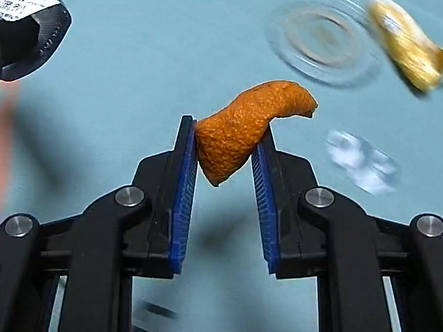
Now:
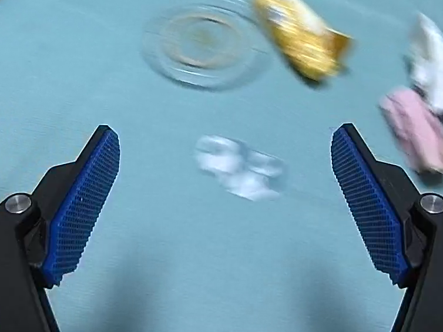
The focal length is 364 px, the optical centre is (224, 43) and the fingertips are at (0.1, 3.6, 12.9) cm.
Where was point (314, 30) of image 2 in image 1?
[422, 44]
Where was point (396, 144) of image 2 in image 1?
out of view
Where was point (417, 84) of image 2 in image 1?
out of view
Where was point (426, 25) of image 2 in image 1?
out of view
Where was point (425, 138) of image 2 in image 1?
out of view
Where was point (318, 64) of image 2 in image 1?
[426, 76]
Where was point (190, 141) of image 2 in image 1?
[321, 134]
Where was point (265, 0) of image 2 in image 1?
[382, 9]
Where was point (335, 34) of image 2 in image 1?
[441, 50]
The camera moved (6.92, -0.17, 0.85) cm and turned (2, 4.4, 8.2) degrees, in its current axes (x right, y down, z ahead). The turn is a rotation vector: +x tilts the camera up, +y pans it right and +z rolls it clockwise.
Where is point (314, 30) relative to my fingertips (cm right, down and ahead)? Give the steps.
Match in image 1: (422, 44)
Lens distortion: too large to triangulate
Estimated depth ~ 25.3 cm
Right of the camera = (x - centre x) * depth / focal length = (314 - 224) * 25.3 / 364 = 6.3 cm
Down from the camera = (y - centre y) * depth / focal length = (30 - 43) * 25.3 / 364 = -0.9 cm
From the fingertips = (right, down, depth) - fingertips = (6.3, -0.9, 25.3) - (0.1, 3.6, 12.9) = (6.2, -4.5, 12.4) cm
Between the fingers? no
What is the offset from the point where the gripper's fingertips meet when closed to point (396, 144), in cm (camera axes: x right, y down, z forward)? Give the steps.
Match in image 1: out of view, so can't triangulate
Estimated depth ~ 21.0 cm
Right of the camera ~ 11.1 cm
Down from the camera ~ 6.6 cm
From the fingertips = (right, down, depth) - fingertips = (11.1, 6.6, 21.0) - (0.1, 3.6, 12.9) = (11.0, 3.0, 8.1) cm
Between the fingers? no
